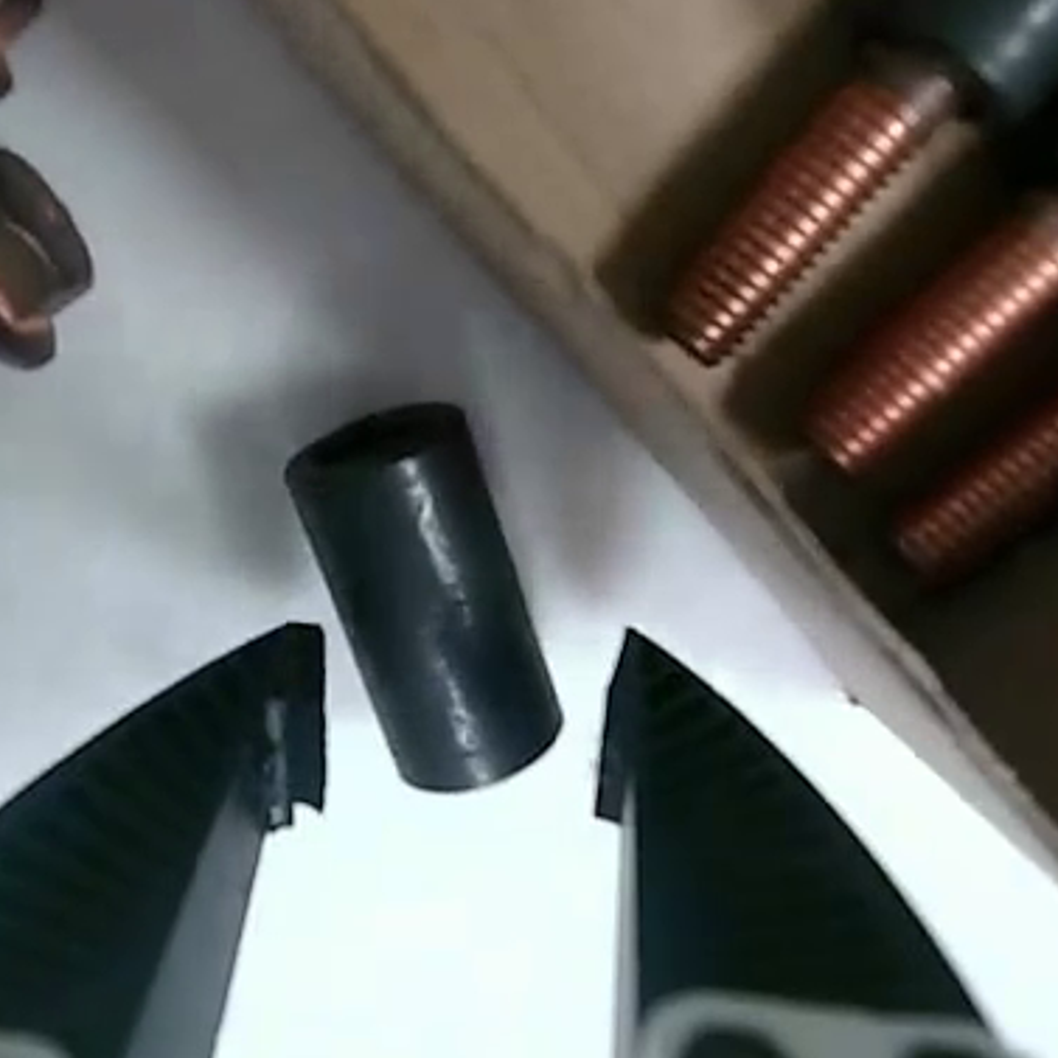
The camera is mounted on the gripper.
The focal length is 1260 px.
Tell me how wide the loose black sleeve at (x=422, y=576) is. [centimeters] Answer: Looks like 1.8 cm.
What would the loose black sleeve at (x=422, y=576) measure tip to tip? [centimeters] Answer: That's around 3.8 cm.
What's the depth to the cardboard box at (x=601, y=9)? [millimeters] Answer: Approximately 117 mm.
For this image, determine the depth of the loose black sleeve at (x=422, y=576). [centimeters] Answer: I'd say 11.9 cm.
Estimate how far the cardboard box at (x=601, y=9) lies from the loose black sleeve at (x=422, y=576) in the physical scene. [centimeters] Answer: I'd say 5.5 cm.
